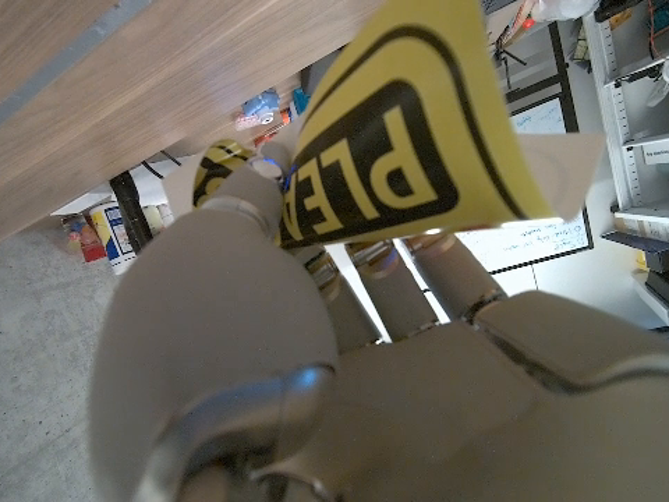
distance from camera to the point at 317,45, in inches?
17.4 inches
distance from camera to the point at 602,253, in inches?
78.5 inches
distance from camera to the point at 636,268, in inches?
77.8 inches
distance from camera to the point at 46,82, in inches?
11.4 inches
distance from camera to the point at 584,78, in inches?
71.4 inches
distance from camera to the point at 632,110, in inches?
67.5 inches
